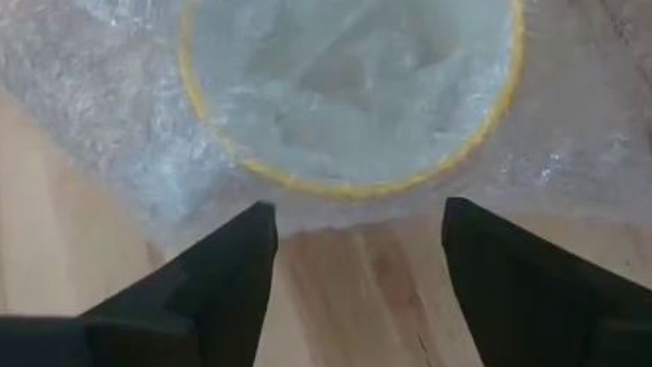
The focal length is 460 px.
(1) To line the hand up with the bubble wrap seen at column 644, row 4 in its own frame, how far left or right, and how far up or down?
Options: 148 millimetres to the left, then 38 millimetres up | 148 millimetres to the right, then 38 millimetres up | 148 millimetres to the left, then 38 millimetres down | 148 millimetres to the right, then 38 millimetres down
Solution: 148 millimetres to the right, then 38 millimetres up
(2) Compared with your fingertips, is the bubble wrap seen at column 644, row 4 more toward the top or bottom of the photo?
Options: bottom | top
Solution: top
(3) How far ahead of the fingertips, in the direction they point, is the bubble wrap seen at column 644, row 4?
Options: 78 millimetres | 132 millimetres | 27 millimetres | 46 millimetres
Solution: 132 millimetres
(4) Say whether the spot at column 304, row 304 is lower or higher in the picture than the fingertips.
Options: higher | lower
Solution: lower
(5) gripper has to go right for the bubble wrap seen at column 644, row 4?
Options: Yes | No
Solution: Yes
